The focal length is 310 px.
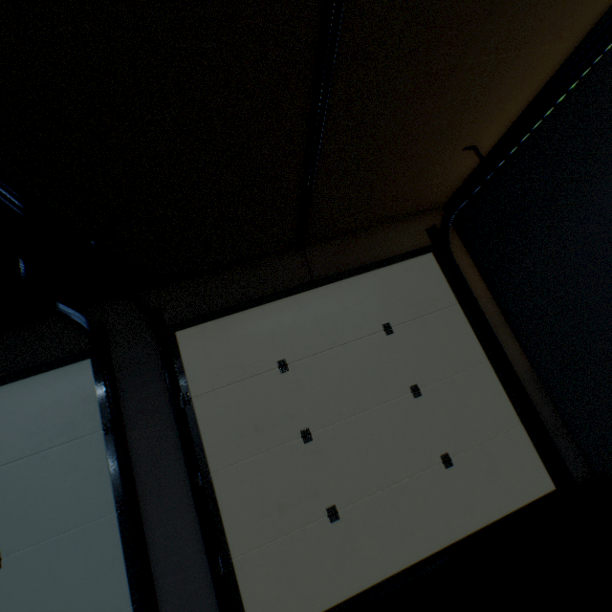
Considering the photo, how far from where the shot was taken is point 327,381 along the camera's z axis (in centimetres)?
232

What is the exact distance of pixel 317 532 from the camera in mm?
2012

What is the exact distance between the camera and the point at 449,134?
6.37ft

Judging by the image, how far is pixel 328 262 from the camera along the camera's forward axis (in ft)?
8.71

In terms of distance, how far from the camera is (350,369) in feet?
7.75

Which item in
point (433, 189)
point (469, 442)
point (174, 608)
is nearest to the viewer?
point (174, 608)

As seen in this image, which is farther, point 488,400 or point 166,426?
point 488,400

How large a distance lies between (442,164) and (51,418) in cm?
327

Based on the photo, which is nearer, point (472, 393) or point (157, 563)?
point (157, 563)

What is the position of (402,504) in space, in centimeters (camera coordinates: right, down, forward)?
(66, 137, 211)

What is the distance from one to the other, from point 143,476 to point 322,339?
1.54 m

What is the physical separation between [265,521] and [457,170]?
2.89 m

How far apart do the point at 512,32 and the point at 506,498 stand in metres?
2.78

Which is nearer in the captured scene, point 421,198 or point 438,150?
point 438,150

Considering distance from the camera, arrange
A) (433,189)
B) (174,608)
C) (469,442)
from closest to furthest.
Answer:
1. (174,608)
2. (469,442)
3. (433,189)

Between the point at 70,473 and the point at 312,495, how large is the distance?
1.59m

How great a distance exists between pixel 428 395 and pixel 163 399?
1979 mm

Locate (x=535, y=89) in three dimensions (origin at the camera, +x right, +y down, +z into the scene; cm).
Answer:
(138, -130, 183)

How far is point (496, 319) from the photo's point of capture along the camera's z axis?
263 cm

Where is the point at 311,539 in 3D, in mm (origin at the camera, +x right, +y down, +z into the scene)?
(34, 1524, 1995)

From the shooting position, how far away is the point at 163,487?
2031mm

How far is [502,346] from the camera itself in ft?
8.41

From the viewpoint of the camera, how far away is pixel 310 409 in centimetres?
224
